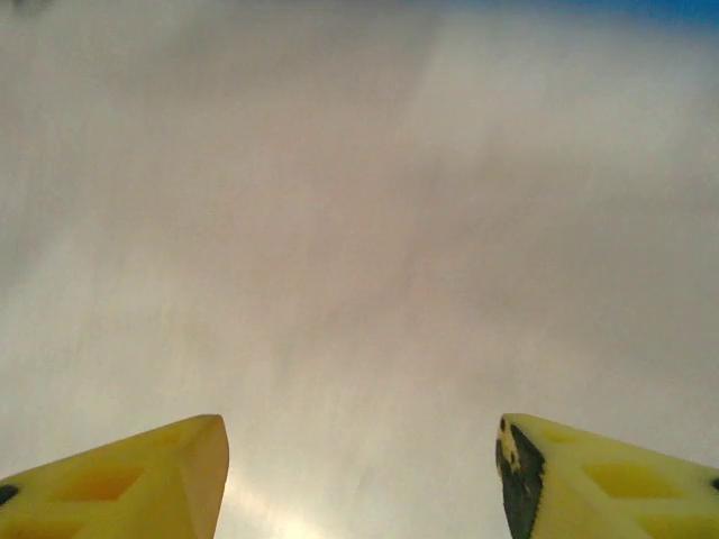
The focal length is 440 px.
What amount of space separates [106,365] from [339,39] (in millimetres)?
278

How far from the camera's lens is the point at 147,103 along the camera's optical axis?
347mm

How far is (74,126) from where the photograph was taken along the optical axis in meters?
0.36

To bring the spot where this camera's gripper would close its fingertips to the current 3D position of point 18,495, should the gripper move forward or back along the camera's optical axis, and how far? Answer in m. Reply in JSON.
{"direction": "back", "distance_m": 0.031}

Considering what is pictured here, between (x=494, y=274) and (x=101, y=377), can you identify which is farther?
(x=101, y=377)

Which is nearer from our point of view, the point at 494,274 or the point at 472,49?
the point at 494,274

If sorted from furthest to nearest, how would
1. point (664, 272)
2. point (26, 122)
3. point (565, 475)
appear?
1. point (26, 122)
2. point (664, 272)
3. point (565, 475)

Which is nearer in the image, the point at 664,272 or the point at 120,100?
the point at 664,272

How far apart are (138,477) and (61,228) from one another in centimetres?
34.5

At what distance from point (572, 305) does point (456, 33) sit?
0.19 m

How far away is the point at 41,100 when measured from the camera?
384 millimetres

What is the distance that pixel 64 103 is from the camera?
0.37m

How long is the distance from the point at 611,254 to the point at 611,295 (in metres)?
0.02

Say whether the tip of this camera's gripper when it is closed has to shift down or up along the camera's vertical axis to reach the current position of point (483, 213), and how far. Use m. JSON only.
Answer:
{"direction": "up", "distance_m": 0.068}

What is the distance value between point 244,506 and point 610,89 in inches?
12.46

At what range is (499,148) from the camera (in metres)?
0.26

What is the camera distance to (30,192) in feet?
1.18

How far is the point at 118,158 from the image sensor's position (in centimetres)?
34.2

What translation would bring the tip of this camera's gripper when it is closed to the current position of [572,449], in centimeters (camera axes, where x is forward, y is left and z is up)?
(-2.1, -3.4, 0.6)

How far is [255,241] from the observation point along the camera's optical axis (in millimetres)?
290

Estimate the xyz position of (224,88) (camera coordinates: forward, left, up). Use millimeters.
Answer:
(328, 97, 137)

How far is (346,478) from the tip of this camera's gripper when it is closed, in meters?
0.17

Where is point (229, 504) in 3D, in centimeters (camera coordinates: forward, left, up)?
(25.4, 7.2, -13.6)

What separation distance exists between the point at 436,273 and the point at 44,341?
11.31 inches

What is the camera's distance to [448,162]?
26.4 cm

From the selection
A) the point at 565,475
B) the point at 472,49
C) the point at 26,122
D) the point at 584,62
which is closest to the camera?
the point at 565,475

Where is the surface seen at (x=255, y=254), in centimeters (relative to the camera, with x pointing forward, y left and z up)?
(28.8, 6.4, 1.1)
